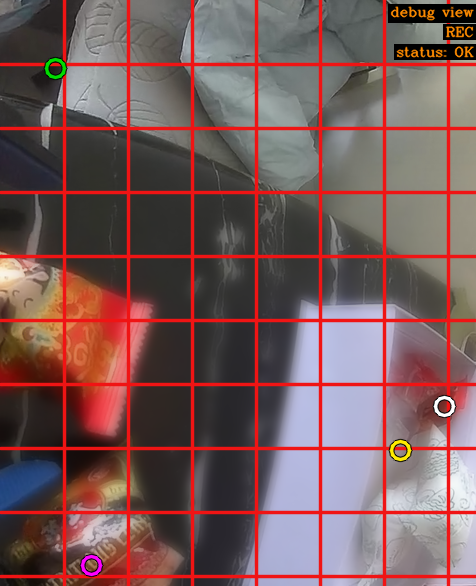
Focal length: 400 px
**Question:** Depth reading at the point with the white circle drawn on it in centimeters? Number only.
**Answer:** 29.4

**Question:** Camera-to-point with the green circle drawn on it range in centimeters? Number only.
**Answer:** 78.8

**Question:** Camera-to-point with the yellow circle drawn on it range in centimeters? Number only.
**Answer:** 32.1

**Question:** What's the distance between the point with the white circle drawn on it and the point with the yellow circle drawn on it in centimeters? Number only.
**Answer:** 6.1

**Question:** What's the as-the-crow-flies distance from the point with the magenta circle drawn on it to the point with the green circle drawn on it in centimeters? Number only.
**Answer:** 102.8

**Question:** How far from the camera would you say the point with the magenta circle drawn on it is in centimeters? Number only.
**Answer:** 8.8

